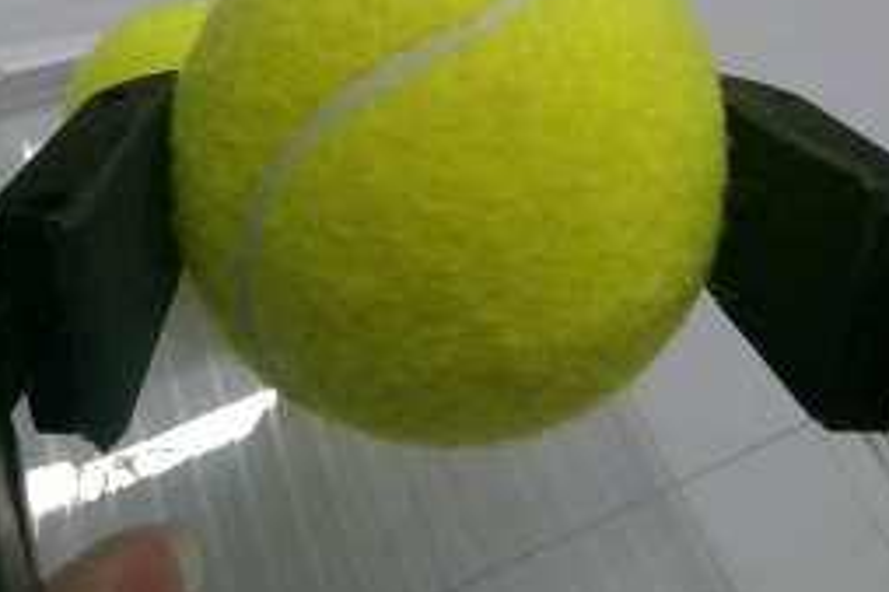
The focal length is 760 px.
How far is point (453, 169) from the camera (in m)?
0.08
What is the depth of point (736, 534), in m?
0.19
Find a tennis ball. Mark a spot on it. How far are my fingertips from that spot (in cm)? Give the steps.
Where the fingertips would meet: at (421, 160), depth ≈ 10.8 cm
Tennis ball: at (446, 113), depth ≈ 7.6 cm
Forward = object depth − fingertip depth = 7.6 − 10.8 = -3.2 cm
Right of the fingertips ≈ 0.1 cm
Down from the fingertips ≈ -0.3 cm
Total distance = √(forward² + right² + down²) = √((-3.2)² + 0.1² + (-0.3)²) = 3.2 cm
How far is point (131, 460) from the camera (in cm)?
18.2
